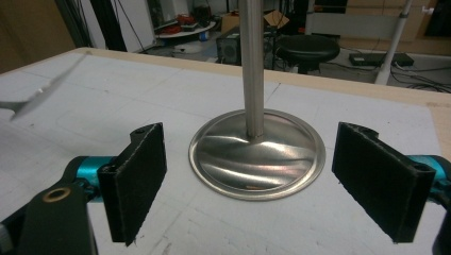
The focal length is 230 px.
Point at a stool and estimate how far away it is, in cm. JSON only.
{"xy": [308, 50], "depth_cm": 106.6}
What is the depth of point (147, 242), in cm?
17.9
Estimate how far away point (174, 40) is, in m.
2.869
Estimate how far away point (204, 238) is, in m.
0.178
